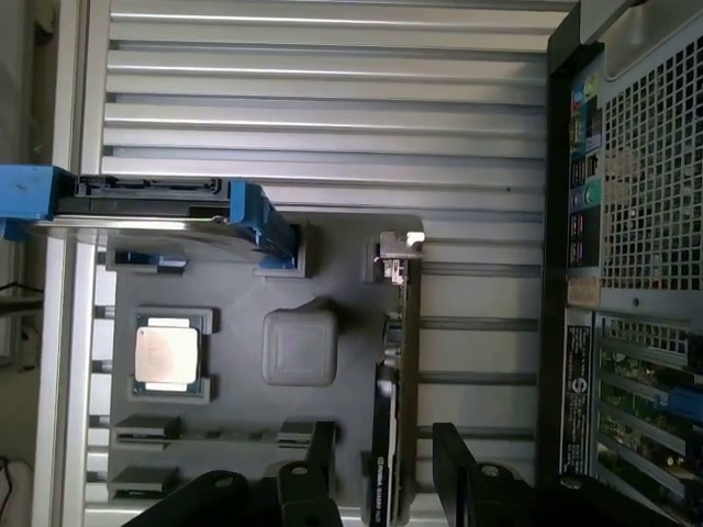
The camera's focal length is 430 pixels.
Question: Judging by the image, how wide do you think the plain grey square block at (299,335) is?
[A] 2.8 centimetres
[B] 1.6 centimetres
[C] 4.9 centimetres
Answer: [A]

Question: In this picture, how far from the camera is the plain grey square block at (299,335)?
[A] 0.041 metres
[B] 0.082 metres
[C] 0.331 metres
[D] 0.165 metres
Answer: [D]

